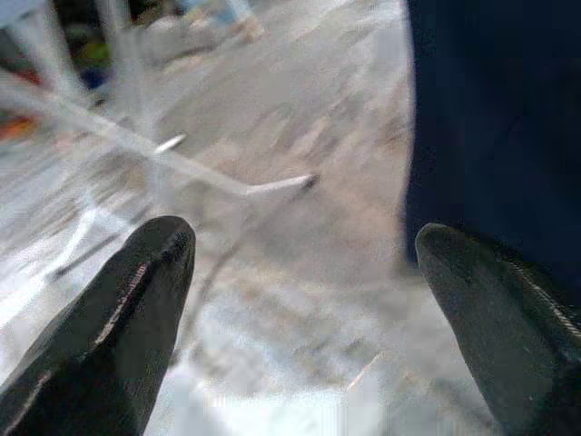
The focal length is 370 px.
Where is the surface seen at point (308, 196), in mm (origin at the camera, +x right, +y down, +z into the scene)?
(28, -65, 1059)

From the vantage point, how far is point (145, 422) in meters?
0.07

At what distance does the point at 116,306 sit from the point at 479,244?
71 mm

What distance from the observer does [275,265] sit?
3.049ft

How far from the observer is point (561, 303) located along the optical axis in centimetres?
6.2

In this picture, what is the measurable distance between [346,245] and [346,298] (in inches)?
5.62

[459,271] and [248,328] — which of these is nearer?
[459,271]

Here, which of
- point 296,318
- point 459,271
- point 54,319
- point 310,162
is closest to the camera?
point 54,319

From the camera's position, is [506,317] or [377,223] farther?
[377,223]

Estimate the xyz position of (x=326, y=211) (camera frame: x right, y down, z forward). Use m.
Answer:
(0.076, -0.023, 1.012)

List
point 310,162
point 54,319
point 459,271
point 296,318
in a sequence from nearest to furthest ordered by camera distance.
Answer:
point 54,319
point 459,271
point 296,318
point 310,162

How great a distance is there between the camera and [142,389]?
69mm

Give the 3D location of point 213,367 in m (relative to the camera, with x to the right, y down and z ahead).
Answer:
(-0.185, 0.321, 0.810)

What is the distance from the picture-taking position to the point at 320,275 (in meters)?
0.89

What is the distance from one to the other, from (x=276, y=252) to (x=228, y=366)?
29.1 centimetres

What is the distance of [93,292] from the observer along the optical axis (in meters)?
0.06

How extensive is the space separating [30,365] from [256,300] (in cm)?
84.5

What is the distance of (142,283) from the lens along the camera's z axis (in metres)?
0.07

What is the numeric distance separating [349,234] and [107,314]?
903mm

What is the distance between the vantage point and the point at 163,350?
0.08 meters

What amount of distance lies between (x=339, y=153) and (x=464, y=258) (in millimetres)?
1084

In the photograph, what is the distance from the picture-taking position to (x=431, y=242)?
0.10 m
